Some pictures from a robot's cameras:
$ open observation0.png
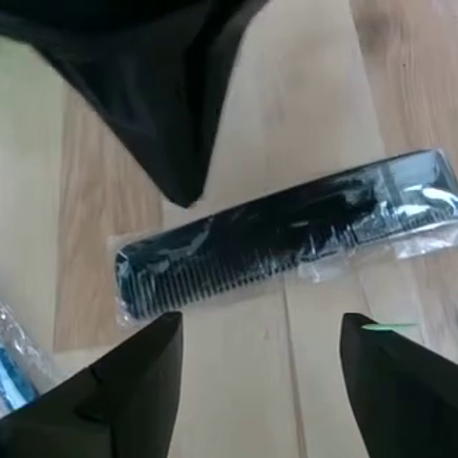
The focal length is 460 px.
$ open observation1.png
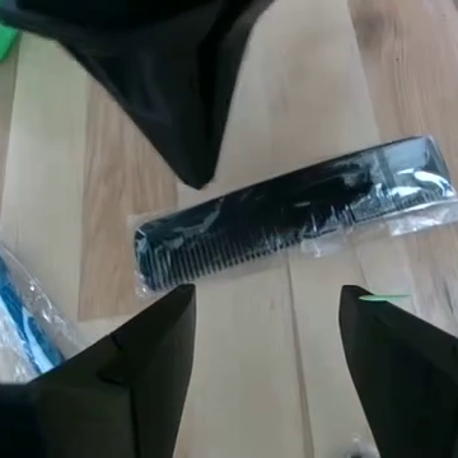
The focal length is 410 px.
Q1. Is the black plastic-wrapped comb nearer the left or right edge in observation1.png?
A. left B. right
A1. B.

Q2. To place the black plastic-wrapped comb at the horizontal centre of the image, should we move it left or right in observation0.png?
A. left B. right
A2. A.

